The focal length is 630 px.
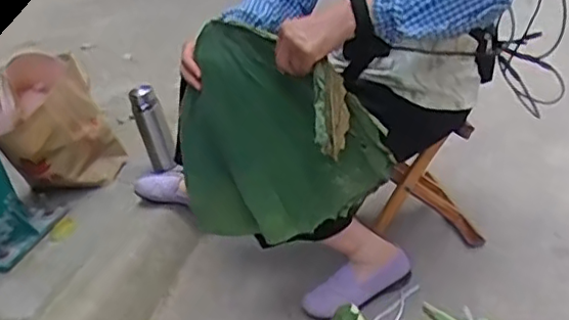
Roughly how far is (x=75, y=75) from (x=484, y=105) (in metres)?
1.082

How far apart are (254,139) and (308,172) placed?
0.349 feet

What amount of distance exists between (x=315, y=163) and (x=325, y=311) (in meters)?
0.356

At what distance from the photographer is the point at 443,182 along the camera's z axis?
5.032 ft

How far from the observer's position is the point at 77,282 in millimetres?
1309

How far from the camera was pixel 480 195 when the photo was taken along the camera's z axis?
1.437m

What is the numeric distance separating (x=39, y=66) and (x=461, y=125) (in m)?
1.143

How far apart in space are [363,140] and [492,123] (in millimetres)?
745

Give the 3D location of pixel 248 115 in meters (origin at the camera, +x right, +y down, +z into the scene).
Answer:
(-0.059, -0.074, 1.043)

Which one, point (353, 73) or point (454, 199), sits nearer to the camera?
point (353, 73)

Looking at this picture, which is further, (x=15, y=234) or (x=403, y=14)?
(x=15, y=234)

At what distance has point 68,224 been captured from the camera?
5.529ft

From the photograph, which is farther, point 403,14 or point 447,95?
point 447,95

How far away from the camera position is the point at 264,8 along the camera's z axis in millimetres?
1247

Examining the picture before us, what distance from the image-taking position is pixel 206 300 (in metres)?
1.412

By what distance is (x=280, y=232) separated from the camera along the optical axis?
1138mm

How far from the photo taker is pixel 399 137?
4.111ft

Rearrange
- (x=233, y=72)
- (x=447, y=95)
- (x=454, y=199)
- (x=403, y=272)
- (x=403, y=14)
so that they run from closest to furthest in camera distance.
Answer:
(x=403, y=14) → (x=233, y=72) → (x=447, y=95) → (x=403, y=272) → (x=454, y=199)

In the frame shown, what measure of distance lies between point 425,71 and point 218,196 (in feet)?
1.441

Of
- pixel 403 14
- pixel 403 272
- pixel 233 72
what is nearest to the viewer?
pixel 403 14

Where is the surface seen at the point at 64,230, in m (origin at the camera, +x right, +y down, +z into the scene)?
(-0.569, 0.184, 1.676)

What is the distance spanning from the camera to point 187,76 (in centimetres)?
109.5

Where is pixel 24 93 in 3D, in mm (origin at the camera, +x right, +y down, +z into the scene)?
(-693, -177, 1730)
